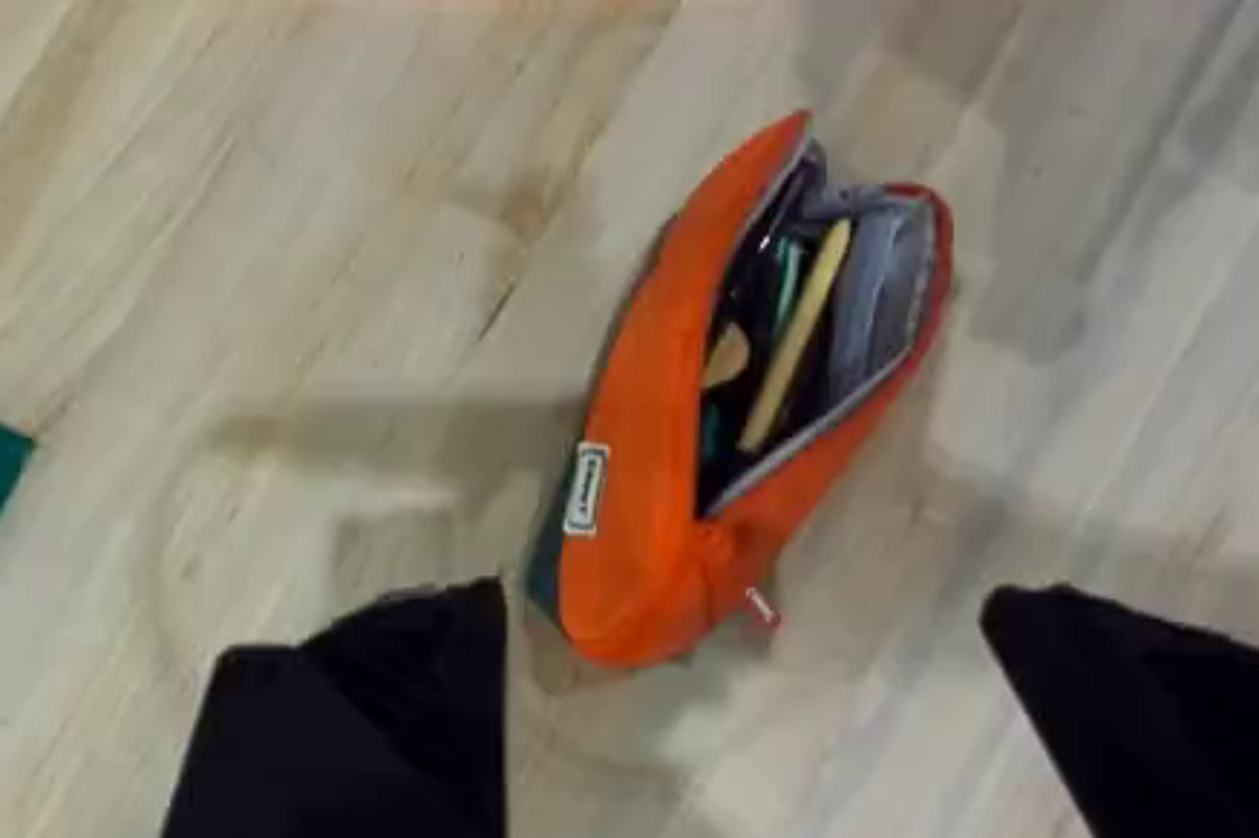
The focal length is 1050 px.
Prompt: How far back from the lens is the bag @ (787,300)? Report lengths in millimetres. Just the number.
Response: 444

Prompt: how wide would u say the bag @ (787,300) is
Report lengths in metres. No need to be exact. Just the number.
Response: 0.10

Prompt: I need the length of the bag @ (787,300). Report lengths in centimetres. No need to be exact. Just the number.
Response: 22

